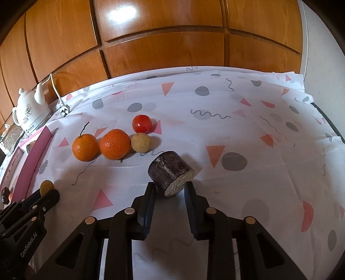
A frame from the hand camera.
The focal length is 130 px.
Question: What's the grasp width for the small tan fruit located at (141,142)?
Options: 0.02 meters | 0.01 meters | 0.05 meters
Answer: 0.02 meters

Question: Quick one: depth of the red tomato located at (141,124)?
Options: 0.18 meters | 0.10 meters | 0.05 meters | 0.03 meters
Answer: 0.18 meters

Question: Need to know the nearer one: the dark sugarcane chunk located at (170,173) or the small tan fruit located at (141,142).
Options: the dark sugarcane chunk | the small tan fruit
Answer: the dark sugarcane chunk

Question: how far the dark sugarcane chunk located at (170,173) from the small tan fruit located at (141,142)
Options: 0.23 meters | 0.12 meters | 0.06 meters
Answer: 0.06 meters

